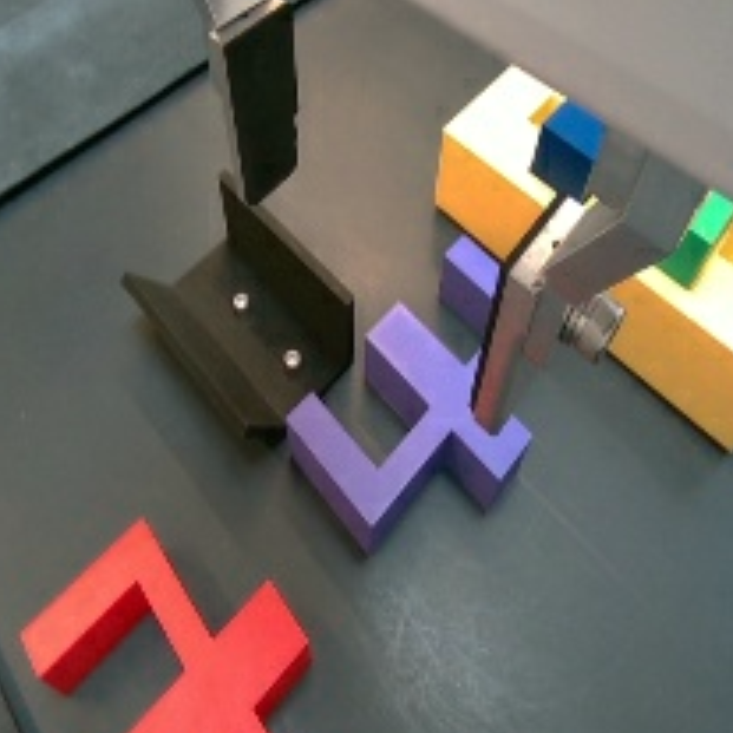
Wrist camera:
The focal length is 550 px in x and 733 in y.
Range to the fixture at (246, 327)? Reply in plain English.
Looks like 36.1 centimeters.
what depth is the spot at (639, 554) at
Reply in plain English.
31.1 centimeters or so.
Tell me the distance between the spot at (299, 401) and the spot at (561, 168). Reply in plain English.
They're about 19.5 centimeters apart.
